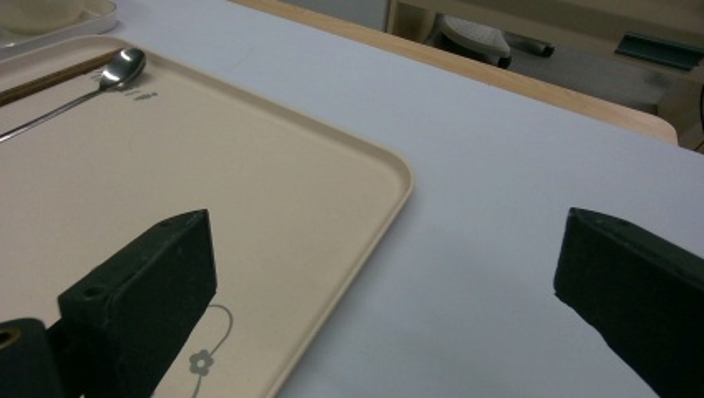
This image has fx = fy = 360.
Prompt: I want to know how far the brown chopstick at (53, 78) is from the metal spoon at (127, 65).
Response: The distance is about 6.5 centimeters.

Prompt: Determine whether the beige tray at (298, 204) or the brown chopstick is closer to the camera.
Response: The beige tray.

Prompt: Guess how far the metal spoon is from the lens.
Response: Looks like 32.4 centimeters.

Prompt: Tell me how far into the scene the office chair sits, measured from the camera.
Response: Roughly 164.5 centimeters from the viewpoint.

